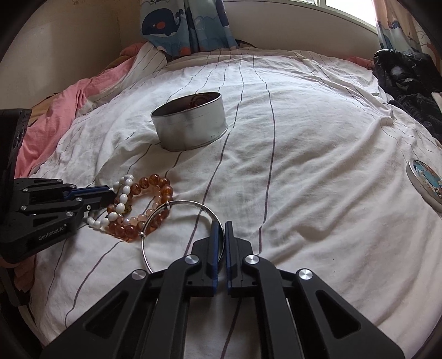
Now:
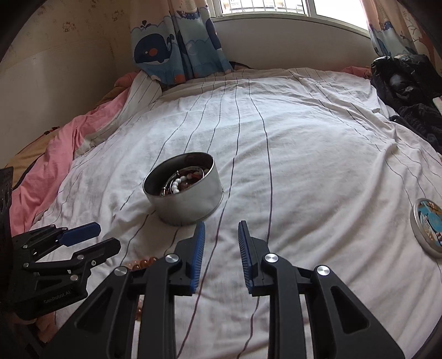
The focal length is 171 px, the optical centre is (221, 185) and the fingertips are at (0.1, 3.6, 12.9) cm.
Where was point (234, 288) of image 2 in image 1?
[240, 202]
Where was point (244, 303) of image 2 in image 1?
[251, 217]
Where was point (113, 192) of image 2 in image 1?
[117, 131]
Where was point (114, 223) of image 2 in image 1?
[116, 151]
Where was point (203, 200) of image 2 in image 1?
[208, 130]
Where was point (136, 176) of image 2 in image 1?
[141, 120]
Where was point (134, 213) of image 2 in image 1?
[138, 143]
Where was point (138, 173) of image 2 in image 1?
[143, 117]
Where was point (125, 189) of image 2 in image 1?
[129, 129]
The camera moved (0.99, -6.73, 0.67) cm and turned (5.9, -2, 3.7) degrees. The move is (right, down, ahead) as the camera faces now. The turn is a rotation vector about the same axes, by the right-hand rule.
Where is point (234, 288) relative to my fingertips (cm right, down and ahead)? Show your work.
Match in image 1: (240, 202)
Lens distortion: too large to triangulate
Depth ≈ 13.4 cm
Right of the camera ≈ 1.2 cm
Down from the camera ≈ 9.4 cm
Offset = (right, down, depth) - fingertips = (1.2, 9.4, 13.4) - (0.1, 3.6, 12.9) = (1.1, 5.8, 0.5) cm
Would closing now pinch that exact spot? no
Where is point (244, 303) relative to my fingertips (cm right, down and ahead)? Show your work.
Match in image 1: (251, 217)
Lens distortion: too large to triangulate
Depth ≈ 12.1 cm
Right of the camera ≈ 2.0 cm
Down from the camera ≈ 10.2 cm
Offset = (right, down, depth) - fingertips = (2.0, 10.2, 12.1) - (0.1, 3.6, 12.9) = (1.9, 6.6, -0.8) cm
Would closing now pinch that exact spot? no
